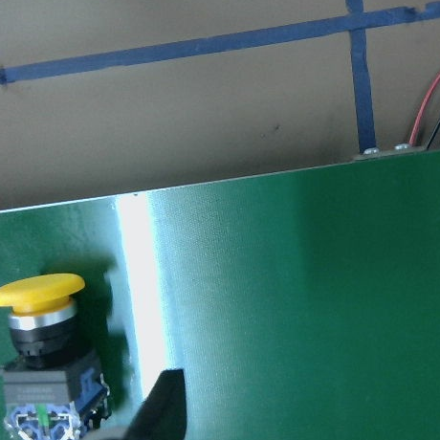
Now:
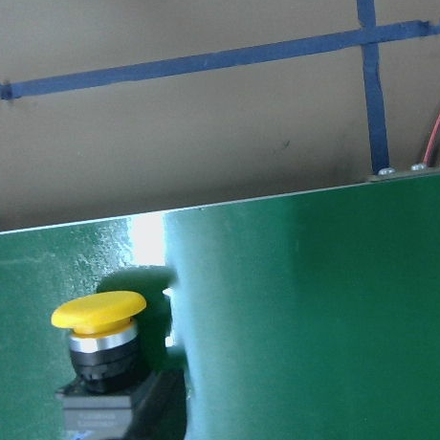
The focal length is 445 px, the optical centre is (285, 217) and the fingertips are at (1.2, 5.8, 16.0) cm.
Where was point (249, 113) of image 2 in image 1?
[239, 97]
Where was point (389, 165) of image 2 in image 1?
[376, 145]
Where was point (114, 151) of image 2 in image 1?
[107, 135]
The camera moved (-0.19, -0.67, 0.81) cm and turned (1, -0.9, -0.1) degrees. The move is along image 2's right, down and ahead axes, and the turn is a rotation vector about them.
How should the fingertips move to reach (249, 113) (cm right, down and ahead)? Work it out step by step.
In image 1: (239, 97)
Lens distortion: small
With the camera's turn undone = (239, 97) rotated by (-1, 0.9, 0.1) degrees = (246, 105)
Shift in y = 105 − 113 = -8 px, too small to triangulate
Depth by eye ≈ 27.7 cm
Right of the camera = (x − centre x) × depth ÷ focal length = (249 − 285) × 27.7 ÷ 445 = -2.2 cm
Down from the camera = (y − centre y) × depth ÷ focal length = (113 − 217) × 27.7 ÷ 445 = -6.5 cm
From the fingertips = (right, down, depth) − fingertips = (-2.2, -6.5, 27.7) − (1.2, 5.8, 16.0) = (-3.4, -12.3, 11.7) cm
Would closing now pinch that exact spot? no
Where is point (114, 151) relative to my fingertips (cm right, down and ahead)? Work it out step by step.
In image 1: (107, 135)
Lens distortion: small
With the camera's turn undone = (107, 135) rotated by (-1, 0.9, 0.1) degrees = (116, 143)
Shift in y = 143 − 151 = -8 px, too small to triangulate
Depth by eye ≈ 28.9 cm
Right of the camera = (x − centre x) × depth ÷ focal length = (114 − 285) × 28.9 ÷ 445 = -11.1 cm
Down from the camera = (y − centre y) × depth ÷ focal length = (151 − 217) × 28.9 ÷ 445 = -4.3 cm
From the fingertips = (right, down, depth) − fingertips = (-11.1, -4.3, 28.9) − (1.2, 5.8, 16.0) = (-12.3, -10.1, 12.9) cm
Would closing now pinch that exact spot? no
